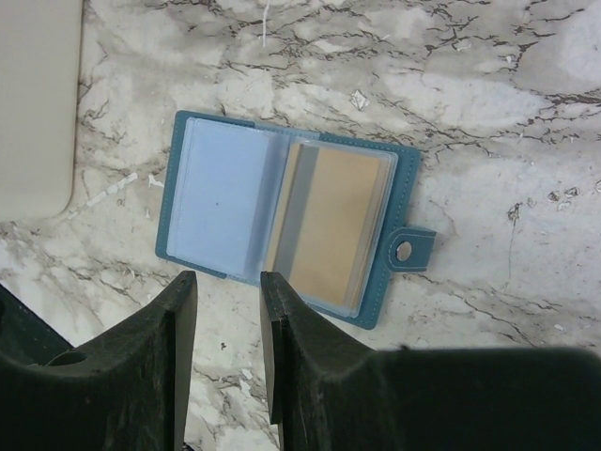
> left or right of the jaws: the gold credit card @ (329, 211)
right
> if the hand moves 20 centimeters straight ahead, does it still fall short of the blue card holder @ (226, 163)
no
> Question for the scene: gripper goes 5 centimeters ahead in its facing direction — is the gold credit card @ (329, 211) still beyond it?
yes
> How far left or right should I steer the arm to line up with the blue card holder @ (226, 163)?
0.5 centimeters left
